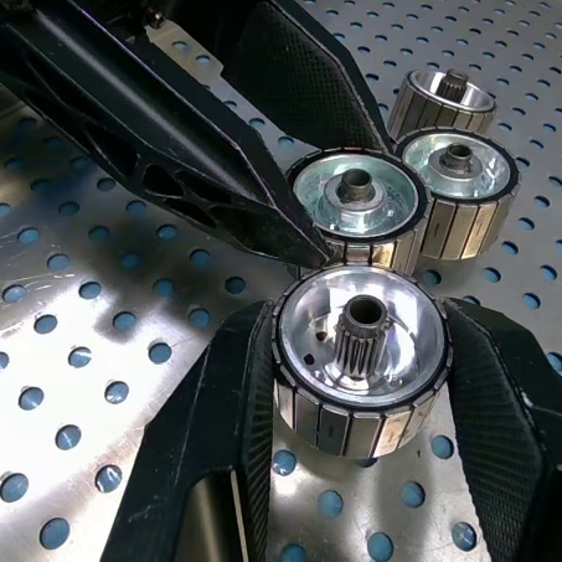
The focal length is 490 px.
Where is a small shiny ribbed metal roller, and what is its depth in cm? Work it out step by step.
Location: (433, 99)
Opposite edges: (393, 105), (493, 98)
Span in the image = √((493 − 393)² + (105 − 98)²) = 100 px
Real span ≈ 3.7 cm
Distance from the camera = focal length × real span / span in the image = 490 × 3.7 / 100 = 18.1 cm
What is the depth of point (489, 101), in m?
0.18
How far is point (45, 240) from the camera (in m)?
0.15
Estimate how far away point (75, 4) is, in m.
0.09
